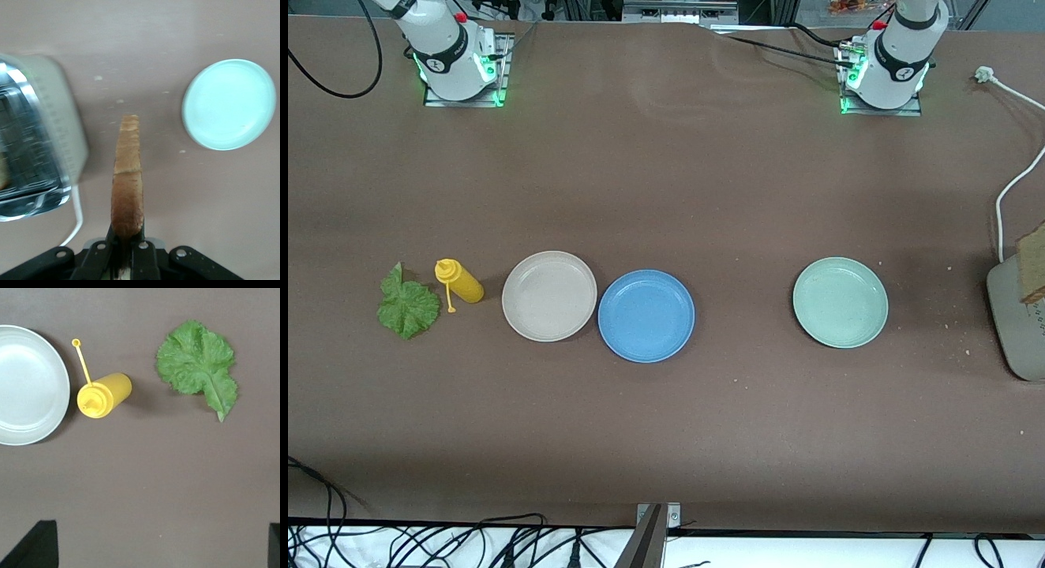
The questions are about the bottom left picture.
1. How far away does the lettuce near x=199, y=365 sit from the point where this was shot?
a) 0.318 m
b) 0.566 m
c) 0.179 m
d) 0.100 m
b) 0.566 m
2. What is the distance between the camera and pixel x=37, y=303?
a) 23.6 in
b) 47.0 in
a) 23.6 in
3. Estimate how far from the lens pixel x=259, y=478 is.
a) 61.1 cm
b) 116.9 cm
a) 61.1 cm
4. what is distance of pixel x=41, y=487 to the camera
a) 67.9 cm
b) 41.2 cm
a) 67.9 cm
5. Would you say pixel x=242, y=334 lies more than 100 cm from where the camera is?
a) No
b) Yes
a) No
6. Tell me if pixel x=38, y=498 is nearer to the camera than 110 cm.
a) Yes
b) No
a) Yes
